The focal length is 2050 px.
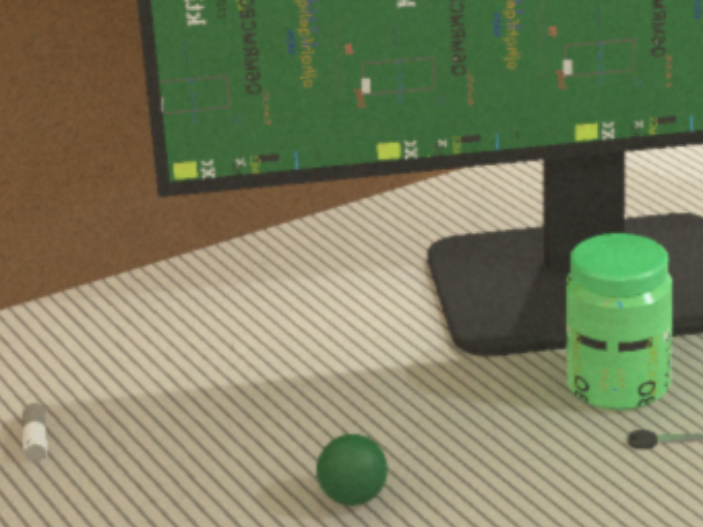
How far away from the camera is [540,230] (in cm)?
153.9

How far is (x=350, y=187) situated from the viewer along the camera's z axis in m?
1.754

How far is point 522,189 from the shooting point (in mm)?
1627

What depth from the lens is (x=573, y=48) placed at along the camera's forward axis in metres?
1.386

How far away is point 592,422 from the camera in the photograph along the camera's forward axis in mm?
1318

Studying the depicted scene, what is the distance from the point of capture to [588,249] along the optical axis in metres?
1.316

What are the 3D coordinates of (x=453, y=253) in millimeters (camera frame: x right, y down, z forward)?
(76, -8, 1515)

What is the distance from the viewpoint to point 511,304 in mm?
1441

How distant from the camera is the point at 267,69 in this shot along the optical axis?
1.368 meters

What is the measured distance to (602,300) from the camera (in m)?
1.290

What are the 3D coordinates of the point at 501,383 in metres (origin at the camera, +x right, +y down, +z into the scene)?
(0.100, 0.080, 1.368)

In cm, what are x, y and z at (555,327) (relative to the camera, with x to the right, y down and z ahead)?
(14.0, 4.4, 140.9)
